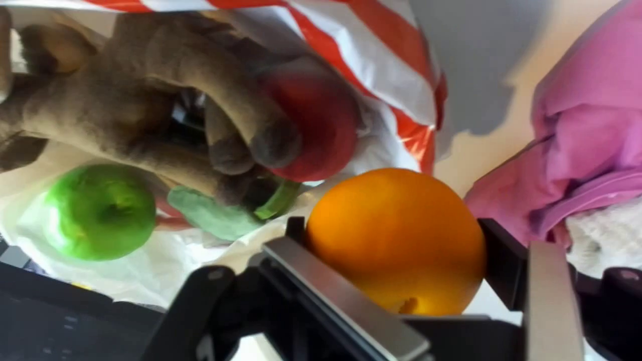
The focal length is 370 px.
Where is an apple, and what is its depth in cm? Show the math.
Position in the image: (103, 213)
Edges: (97, 164), (101, 261)
Apparent size = √((101 − 97)² + (261 − 164)²) = 97 px
Actual size ≈ 7.6 cm
Distance = focal length × actual size / apparent size = 370 × 7.6 / 97 = 29.0 cm
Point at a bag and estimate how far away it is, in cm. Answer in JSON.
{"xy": [381, 55], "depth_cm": 16.2}
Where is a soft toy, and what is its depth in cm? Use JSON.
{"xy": [116, 101], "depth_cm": 20.4}
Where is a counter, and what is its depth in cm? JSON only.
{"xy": [481, 70], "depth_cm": 25.0}
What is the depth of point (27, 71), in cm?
21.3
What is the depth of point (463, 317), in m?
0.096
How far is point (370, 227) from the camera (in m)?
0.130
